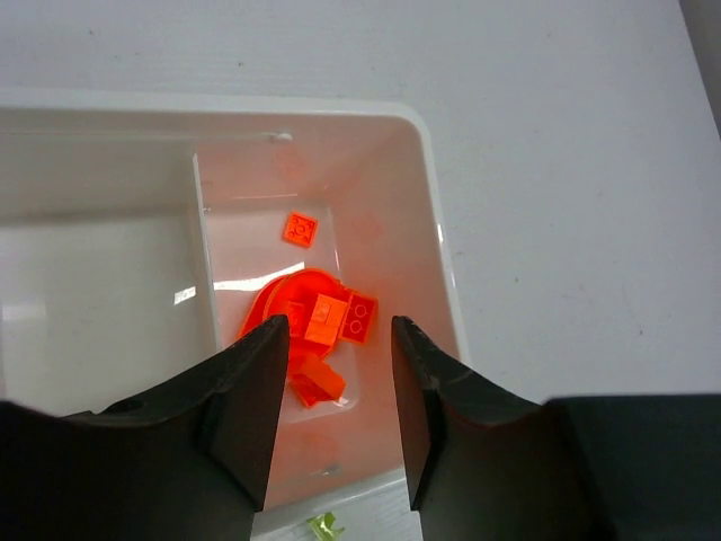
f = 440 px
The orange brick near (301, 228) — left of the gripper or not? Yes
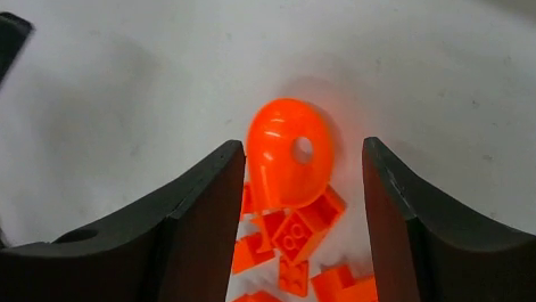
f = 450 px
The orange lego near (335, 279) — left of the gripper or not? No
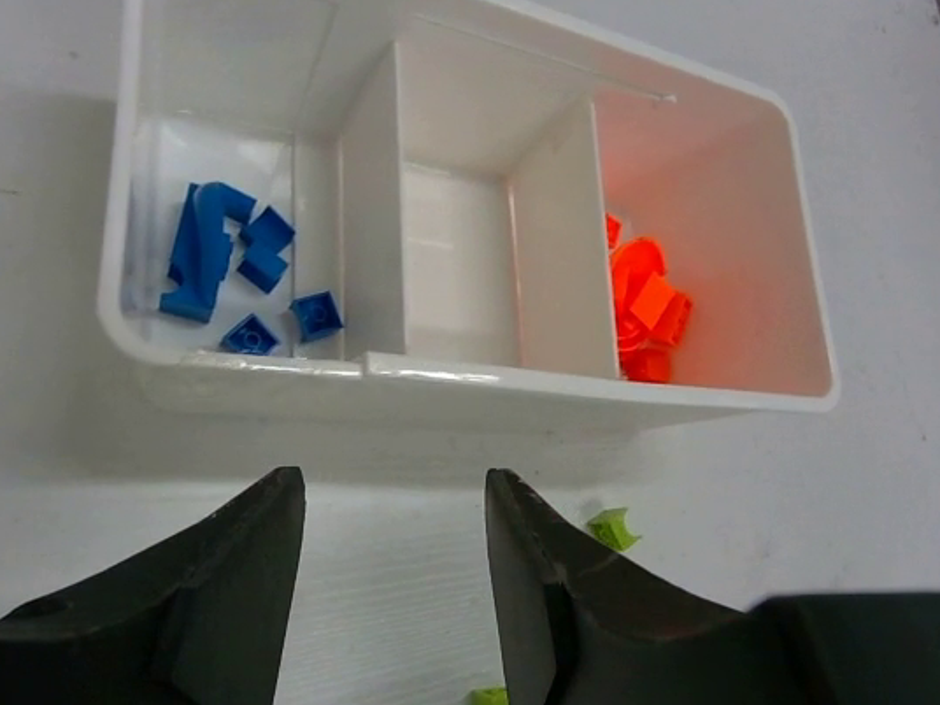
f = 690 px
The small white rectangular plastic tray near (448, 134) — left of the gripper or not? No
